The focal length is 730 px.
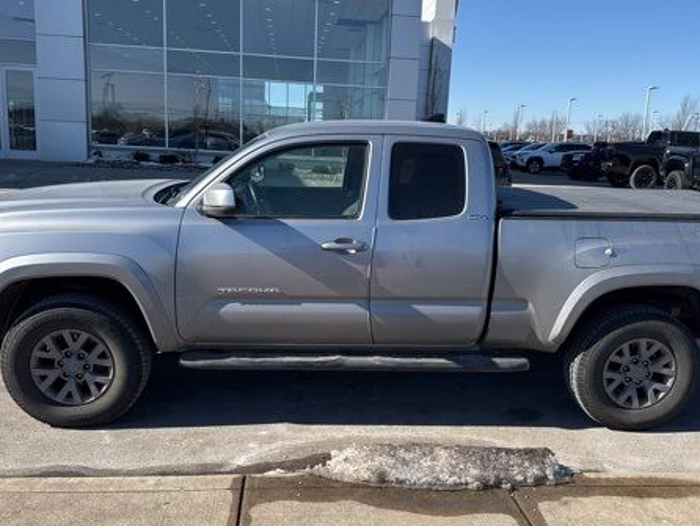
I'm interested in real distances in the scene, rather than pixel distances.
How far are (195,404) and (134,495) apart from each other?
1274 mm

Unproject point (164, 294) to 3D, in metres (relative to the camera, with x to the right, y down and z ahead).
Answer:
(-1.09, 0.19, 4.33)

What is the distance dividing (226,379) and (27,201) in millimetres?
1850

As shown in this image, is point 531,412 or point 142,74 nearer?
point 531,412

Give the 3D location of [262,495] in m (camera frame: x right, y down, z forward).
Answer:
(-0.44, 1.18, 3.71)

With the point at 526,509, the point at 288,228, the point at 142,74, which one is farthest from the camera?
the point at 142,74

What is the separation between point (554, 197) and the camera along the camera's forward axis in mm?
5357

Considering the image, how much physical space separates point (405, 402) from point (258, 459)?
1295 millimetres

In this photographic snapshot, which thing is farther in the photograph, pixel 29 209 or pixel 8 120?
pixel 8 120

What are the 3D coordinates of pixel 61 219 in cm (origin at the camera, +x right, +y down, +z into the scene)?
(-168, -25, 432)

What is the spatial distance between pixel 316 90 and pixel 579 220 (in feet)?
70.0

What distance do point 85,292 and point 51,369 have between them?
0.50 metres

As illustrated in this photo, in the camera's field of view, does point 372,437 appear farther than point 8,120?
No

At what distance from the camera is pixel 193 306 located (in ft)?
14.4

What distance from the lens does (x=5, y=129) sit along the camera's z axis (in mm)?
24578

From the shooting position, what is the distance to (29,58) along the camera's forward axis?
79.0 feet

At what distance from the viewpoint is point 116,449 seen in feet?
13.9

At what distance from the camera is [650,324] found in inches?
178

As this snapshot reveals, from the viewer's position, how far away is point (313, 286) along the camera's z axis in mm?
4393

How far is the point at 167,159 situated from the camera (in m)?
24.7

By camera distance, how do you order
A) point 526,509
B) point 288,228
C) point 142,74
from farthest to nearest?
point 142,74 → point 288,228 → point 526,509

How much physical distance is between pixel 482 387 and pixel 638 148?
1928 cm

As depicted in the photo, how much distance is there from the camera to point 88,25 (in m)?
23.8
